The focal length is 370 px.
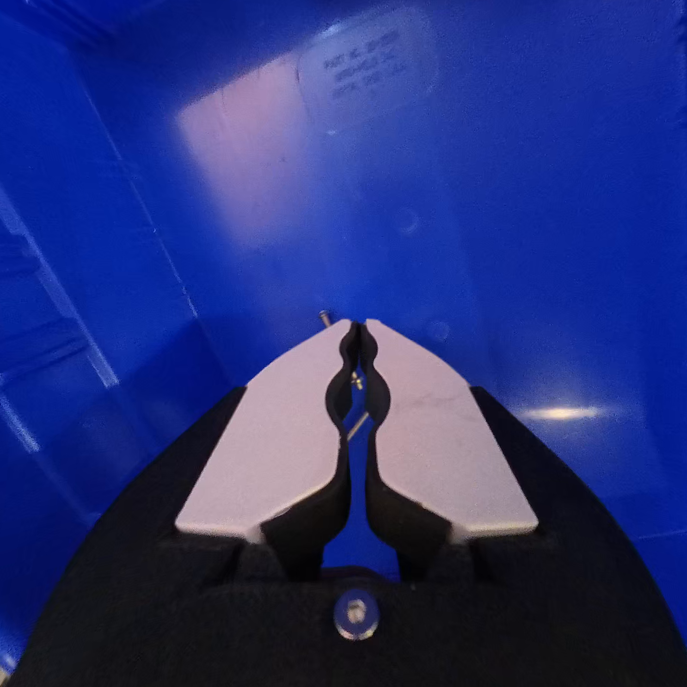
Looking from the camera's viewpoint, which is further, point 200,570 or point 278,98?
point 278,98

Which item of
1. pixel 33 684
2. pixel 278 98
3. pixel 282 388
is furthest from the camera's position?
pixel 278 98

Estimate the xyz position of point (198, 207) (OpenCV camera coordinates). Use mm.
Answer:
(-54, -50, 143)

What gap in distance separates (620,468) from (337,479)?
158 millimetres

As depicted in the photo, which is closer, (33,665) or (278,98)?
(33,665)

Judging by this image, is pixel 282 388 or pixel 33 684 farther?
pixel 282 388

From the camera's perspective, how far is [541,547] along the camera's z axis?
0.058 meters

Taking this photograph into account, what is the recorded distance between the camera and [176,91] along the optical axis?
131mm

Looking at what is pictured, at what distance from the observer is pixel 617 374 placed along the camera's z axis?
14.7cm

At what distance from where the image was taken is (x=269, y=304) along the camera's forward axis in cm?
15.2

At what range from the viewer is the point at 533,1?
0.368 feet

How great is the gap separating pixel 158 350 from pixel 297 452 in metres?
0.083

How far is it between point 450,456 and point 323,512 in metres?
0.027

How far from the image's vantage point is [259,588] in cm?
5.1

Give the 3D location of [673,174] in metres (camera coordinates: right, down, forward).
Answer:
(0.111, -0.056, 0.122)

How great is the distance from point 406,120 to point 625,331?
114mm

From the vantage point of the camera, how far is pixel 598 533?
0.059 m

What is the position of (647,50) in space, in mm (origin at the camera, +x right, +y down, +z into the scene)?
(93, -89, 113)

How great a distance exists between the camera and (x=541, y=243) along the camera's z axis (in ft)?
0.440

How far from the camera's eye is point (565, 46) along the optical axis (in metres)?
0.115

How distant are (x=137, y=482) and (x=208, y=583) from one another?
0.026 m

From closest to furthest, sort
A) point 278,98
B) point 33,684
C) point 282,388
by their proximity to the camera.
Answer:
point 33,684, point 282,388, point 278,98
